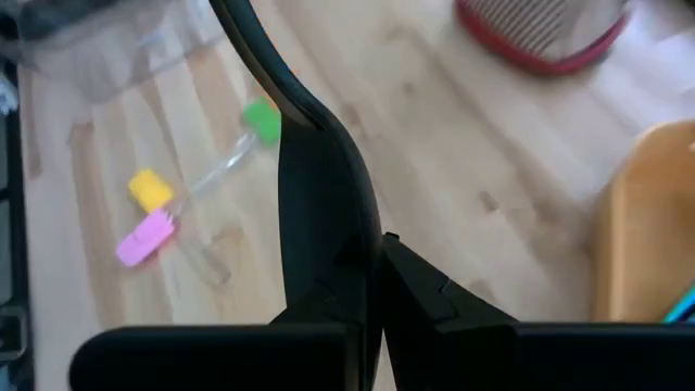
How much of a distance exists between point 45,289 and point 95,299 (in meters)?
0.063

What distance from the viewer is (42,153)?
0.433m

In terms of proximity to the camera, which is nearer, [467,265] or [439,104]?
[467,265]

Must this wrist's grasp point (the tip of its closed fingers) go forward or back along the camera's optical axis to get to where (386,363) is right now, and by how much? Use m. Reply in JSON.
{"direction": "forward", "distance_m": 0.177}

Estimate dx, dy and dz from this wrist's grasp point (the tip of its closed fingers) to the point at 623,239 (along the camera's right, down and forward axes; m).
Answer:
(0.182, 0.012, 0.133)

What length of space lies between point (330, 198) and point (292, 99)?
31 mm

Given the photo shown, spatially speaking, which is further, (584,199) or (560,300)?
(584,199)

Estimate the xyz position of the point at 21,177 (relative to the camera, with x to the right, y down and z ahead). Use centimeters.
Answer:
(-39.5, -2.1, 42.6)

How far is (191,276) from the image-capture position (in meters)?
0.341

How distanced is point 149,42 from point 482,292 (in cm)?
50.5

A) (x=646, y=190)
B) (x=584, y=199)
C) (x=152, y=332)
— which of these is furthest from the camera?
(x=584, y=199)

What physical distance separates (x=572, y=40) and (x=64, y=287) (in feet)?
1.796

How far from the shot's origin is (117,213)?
382 mm

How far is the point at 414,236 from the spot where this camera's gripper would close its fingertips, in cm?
21.7

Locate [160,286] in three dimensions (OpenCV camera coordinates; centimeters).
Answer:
(-18.1, 8.9, 34.3)

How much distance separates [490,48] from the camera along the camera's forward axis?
0.373 metres

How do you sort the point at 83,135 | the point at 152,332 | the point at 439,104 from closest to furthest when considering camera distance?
the point at 152,332 → the point at 439,104 → the point at 83,135

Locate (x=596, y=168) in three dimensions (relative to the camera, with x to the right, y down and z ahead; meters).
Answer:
(0.224, -0.023, 0.313)

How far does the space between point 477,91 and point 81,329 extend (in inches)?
17.99

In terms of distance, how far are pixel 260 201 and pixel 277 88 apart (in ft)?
0.900

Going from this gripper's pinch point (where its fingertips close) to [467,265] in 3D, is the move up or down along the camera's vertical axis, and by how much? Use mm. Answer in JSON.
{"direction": "down", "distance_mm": 42}

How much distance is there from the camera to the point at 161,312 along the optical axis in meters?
0.333

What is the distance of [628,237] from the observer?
267 mm

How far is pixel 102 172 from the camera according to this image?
0.406 metres

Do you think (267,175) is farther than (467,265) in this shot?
Yes

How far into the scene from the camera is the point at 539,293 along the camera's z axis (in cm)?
28.5

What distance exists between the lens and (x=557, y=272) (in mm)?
288
